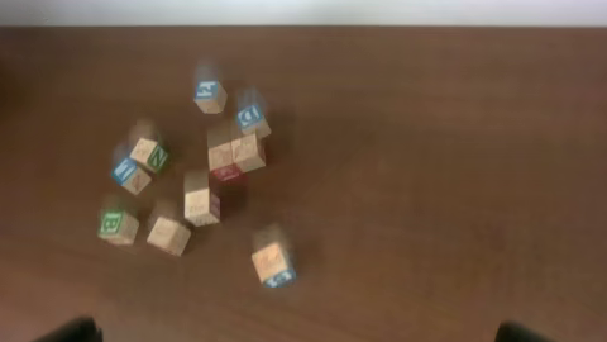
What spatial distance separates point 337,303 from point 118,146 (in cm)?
37.8

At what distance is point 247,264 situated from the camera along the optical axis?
0.43 m

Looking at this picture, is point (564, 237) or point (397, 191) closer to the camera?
point (564, 237)

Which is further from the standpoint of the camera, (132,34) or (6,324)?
(132,34)

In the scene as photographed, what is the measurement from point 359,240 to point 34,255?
41.9cm

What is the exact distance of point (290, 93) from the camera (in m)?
0.53

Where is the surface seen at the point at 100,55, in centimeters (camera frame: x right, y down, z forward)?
(-33.9, -19.3, 68.5)

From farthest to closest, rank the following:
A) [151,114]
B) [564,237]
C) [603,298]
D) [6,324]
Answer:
[151,114] → [6,324] → [564,237] → [603,298]

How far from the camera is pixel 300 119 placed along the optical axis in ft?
1.65

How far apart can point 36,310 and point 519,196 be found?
0.55 meters

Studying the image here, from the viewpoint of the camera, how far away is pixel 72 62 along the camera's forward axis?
0.70 m

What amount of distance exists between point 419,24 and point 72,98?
0.53m

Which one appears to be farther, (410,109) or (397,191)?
(410,109)

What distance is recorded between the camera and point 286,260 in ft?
1.29

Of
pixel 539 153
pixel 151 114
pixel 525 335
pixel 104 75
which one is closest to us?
pixel 525 335

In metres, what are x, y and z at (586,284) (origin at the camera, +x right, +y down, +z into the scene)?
(0.235, 0.094, 0.338)

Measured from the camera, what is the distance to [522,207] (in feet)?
1.25

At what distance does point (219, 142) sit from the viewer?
52.1 cm

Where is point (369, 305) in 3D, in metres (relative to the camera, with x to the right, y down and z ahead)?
(0.061, 0.125, 0.376)

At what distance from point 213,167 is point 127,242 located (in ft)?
0.46

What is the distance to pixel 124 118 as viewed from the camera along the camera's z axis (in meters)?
0.59

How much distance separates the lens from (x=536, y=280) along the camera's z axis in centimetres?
34.9

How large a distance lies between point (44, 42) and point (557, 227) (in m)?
0.85
